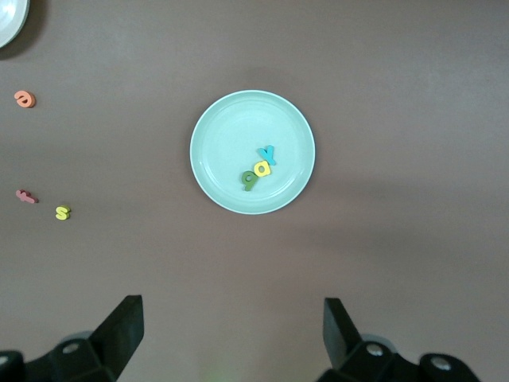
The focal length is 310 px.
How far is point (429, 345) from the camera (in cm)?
60.8
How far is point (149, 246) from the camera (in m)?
0.564
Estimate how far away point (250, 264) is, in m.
0.570
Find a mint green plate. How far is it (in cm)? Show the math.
Location: (248, 121)
Edge pixels: (190, 152), (314, 152)
Apparent span = 314 - 190 = 124 px
Real span ≈ 19.8 cm
Distance = focal length × real span / apparent span = 310 × 19.8 / 124 = 49.5 cm
